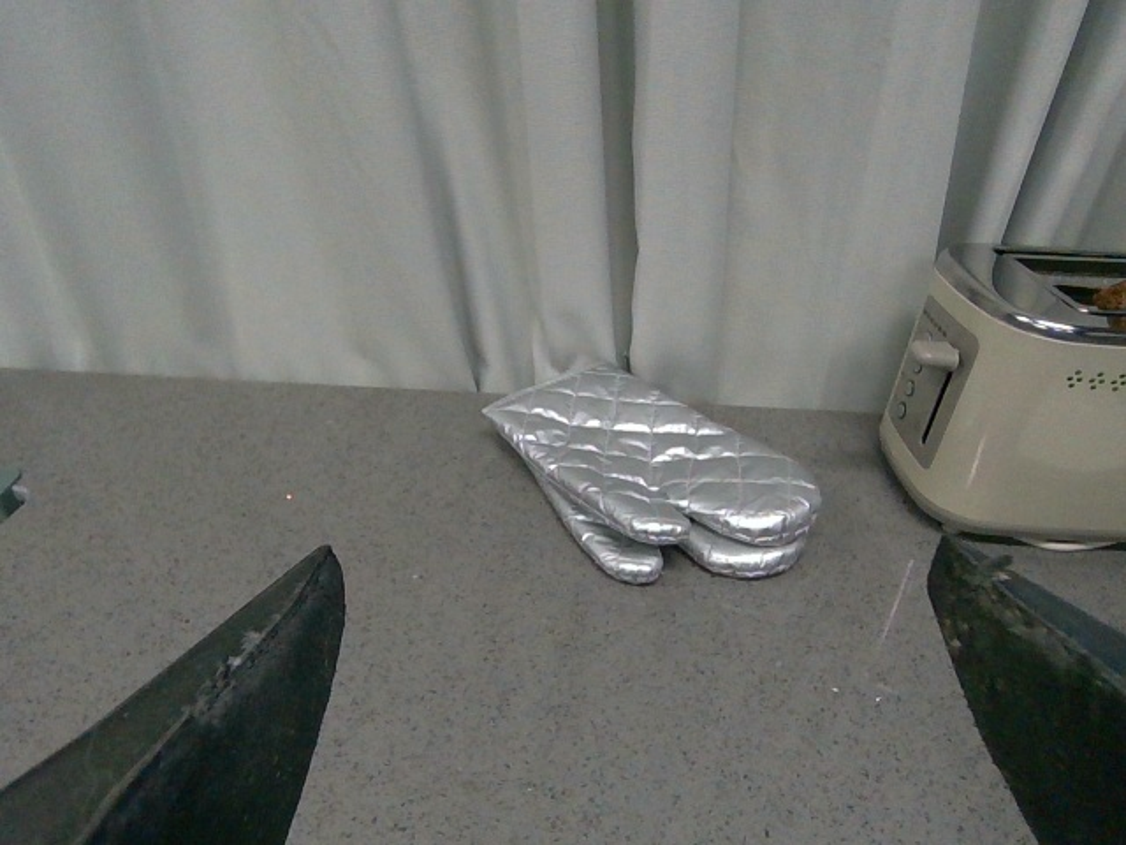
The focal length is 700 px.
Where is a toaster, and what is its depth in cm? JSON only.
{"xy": [1003, 423], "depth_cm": 47.5}
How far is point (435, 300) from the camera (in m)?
0.66
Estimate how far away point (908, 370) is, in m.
0.56
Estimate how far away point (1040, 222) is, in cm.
58.3
